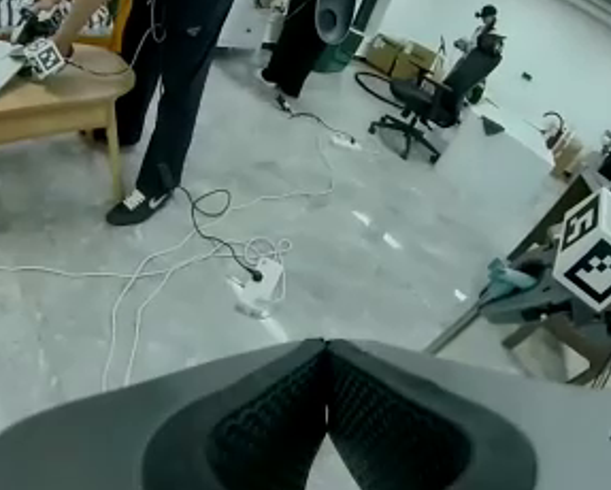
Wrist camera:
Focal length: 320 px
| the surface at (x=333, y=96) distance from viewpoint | 9.1ft |
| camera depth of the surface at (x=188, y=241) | 3.7ft |
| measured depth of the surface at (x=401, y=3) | 13.8ft |
